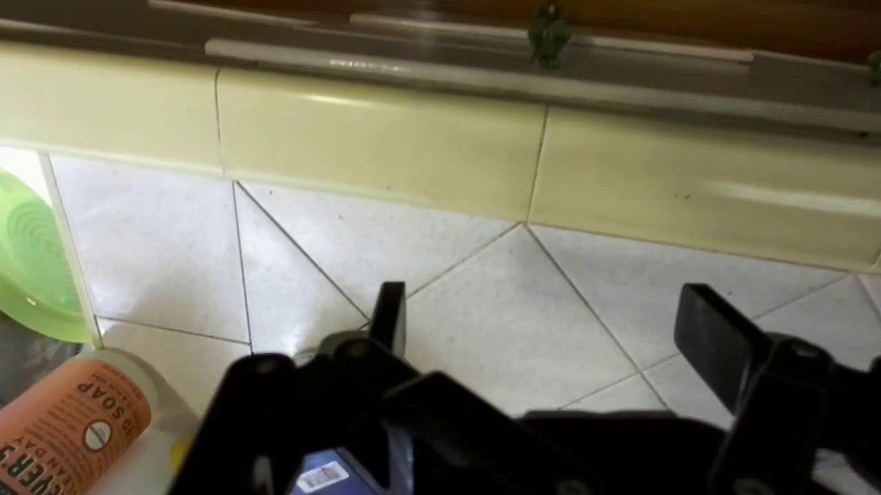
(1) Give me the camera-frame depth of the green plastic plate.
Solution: It's about 48.9 cm away.
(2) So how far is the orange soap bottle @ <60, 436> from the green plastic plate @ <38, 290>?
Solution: I'd say 28.2 cm.
